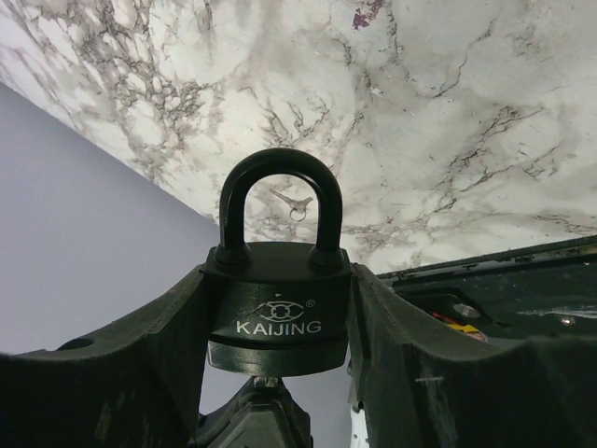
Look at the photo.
I want to know how far the black padlock at column 278, row 321 is from the camera. (in meters) Tell me briefly. About 0.133 meters.
I want to know how far point column 132, row 215 is from the camera. (in meters) Tell me briefly. About 0.666 meters.
I want to know how far point column 152, row 218 is from the camera. (in meters) Tell me briefly. About 0.676 meters.
